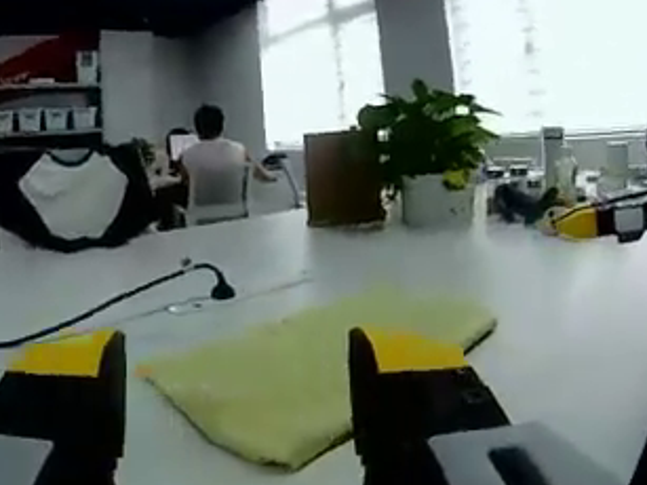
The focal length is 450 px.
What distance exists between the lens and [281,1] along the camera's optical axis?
155.41 inches

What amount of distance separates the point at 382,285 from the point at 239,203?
7.662 ft

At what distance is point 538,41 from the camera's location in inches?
87.40

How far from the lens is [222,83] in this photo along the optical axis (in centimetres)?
498.7

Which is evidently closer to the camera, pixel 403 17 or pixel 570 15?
pixel 570 15

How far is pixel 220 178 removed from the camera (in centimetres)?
281.5

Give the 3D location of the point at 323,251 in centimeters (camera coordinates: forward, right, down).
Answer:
(93.5, 0.0, 2.0)

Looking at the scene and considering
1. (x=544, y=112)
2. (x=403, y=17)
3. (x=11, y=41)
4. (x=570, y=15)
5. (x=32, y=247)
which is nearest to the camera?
(x=32, y=247)

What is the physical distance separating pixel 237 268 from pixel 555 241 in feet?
2.11

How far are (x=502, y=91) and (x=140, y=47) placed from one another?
4.42m

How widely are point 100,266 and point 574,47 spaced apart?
2.52 m

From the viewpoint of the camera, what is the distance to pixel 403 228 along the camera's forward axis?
1.11 metres

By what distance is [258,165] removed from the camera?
2.96 m

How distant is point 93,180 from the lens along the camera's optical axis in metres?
1.11

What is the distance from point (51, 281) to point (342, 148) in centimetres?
79.4

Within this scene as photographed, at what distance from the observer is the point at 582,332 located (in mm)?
451

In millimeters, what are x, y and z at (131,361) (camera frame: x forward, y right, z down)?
(460, -208, 145)

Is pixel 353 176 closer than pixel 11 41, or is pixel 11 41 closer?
pixel 353 176

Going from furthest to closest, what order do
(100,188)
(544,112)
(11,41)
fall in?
1. (11,41)
2. (544,112)
3. (100,188)

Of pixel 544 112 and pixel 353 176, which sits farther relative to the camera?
pixel 544 112

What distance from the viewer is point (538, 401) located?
347 millimetres

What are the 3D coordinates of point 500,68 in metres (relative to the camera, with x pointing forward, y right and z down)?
(2.466, 1.150, -1.004)

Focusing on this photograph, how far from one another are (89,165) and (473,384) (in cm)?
126.7
